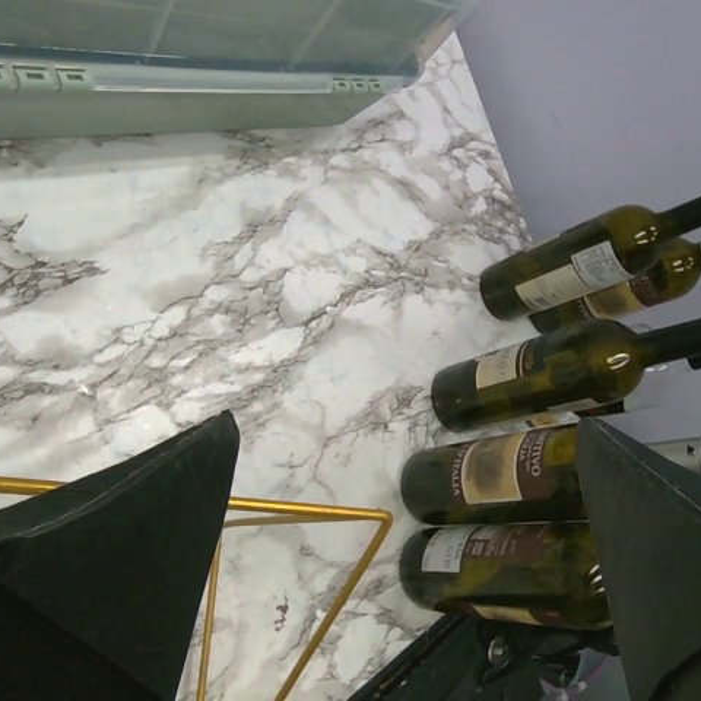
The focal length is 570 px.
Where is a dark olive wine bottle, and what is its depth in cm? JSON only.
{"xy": [535, 576], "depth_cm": 41.3}
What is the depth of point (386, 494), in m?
0.531
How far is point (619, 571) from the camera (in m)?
0.115
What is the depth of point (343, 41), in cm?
42.4
